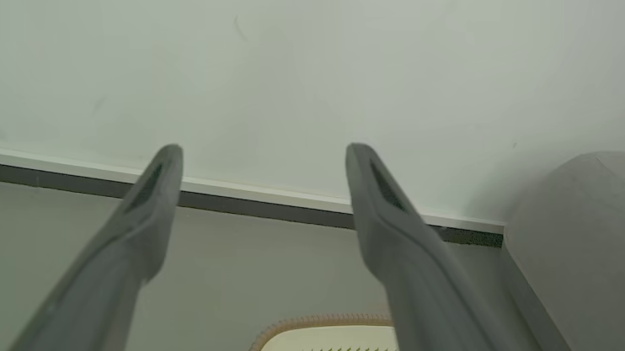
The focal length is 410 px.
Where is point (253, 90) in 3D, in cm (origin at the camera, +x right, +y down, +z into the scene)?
(-9.9, -14.5, 68.4)

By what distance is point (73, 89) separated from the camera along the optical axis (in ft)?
2.042

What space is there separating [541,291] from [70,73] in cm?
84.9

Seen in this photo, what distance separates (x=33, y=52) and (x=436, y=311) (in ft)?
2.340

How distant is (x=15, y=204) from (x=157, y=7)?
42.9 centimetres

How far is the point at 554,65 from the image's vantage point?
2.494 feet

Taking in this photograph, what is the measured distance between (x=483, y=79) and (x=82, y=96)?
69.2cm

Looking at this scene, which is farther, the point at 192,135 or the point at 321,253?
the point at 321,253

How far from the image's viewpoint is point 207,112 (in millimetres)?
691

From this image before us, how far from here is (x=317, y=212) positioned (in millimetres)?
856

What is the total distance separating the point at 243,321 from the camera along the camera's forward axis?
645mm

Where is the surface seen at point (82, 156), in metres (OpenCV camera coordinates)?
(-0.413, -0.034, 0.692)

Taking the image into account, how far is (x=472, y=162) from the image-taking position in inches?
33.59

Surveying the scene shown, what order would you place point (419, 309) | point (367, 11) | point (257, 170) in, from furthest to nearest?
point (257, 170) > point (367, 11) > point (419, 309)

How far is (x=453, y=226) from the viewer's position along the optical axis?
0.927 m

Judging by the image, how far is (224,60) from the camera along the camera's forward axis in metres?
0.645

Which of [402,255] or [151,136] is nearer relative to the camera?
[402,255]

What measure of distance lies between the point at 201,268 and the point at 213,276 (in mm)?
26

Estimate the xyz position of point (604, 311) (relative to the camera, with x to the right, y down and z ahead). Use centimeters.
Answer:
(40.6, 18.9, 62.4)

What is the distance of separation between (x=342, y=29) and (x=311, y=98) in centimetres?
12.8

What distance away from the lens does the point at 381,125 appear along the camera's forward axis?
2.517 feet

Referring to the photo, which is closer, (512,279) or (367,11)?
(367,11)

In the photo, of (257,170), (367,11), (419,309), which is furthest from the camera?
(257,170)
